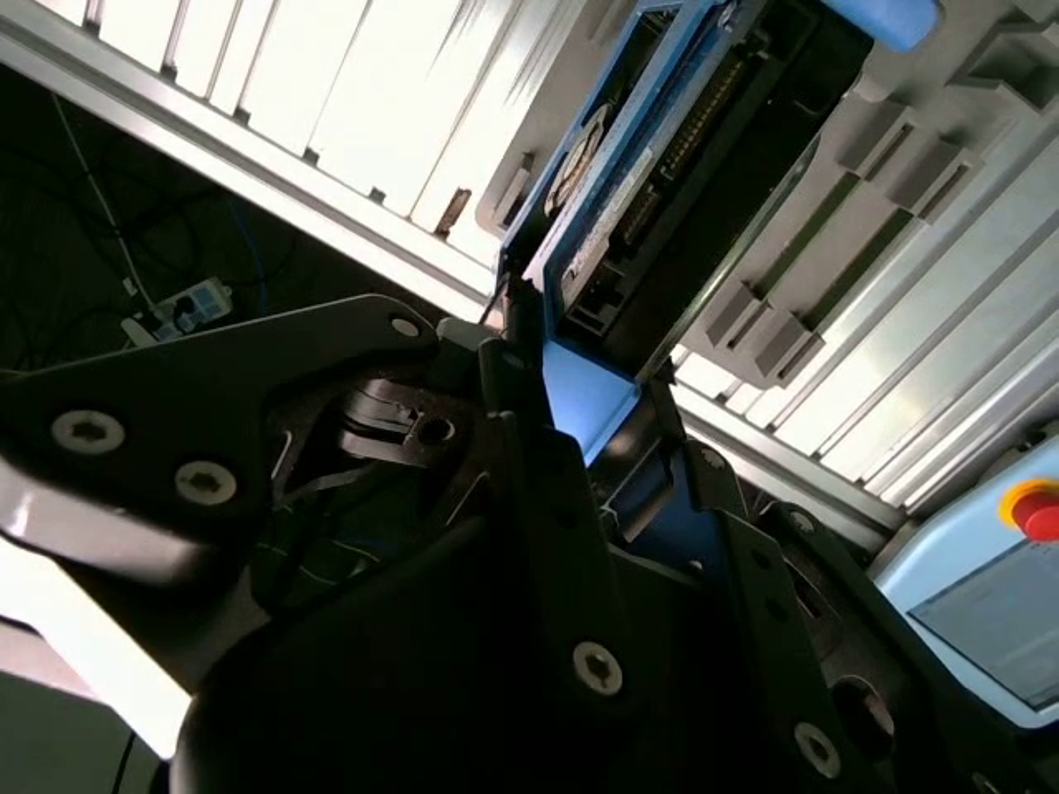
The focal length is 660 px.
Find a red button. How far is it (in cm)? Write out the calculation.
Position in the image: (1035, 511)
Edges: (1035, 490), (1035, 540)
Size in the image = 540 − 490 = 50 px
Actual size ≈ 2.9 cm
Depth = focal length × actual size / size in the image = 660 × 2.9 / 50 = 38.3 cm
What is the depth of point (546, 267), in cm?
15.8
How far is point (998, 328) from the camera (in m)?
0.378
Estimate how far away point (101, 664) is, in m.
0.064
